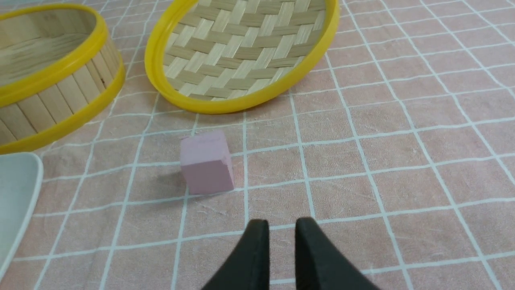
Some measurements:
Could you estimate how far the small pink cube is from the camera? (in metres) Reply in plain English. The photo places the small pink cube at a depth of 0.264 meters.
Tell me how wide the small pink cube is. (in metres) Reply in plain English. The true width of the small pink cube is 0.036 meters.
